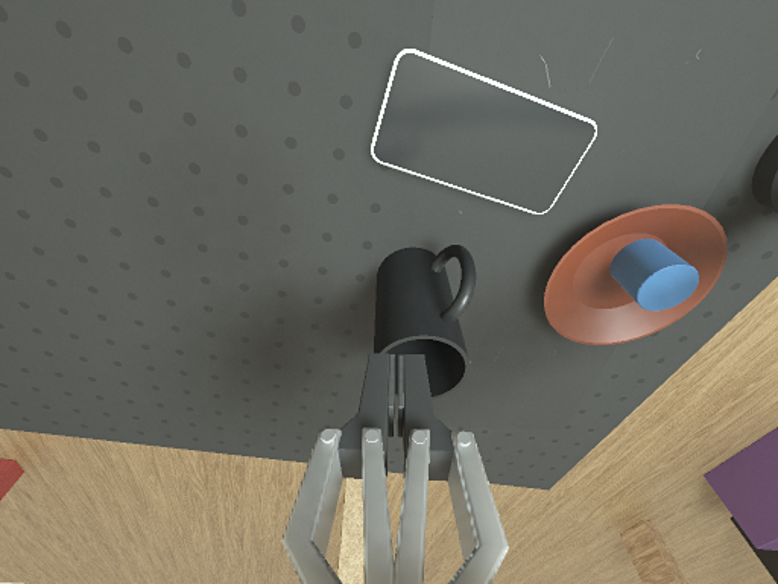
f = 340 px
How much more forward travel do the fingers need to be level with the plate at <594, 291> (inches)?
6.7
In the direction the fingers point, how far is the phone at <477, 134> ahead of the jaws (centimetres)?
16.3
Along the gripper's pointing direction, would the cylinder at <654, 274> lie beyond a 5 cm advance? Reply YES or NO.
YES
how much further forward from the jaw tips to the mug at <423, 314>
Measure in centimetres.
7.5
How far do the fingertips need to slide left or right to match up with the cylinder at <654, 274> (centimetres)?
right by 20.2
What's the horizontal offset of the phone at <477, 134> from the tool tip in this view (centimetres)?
right by 5.6
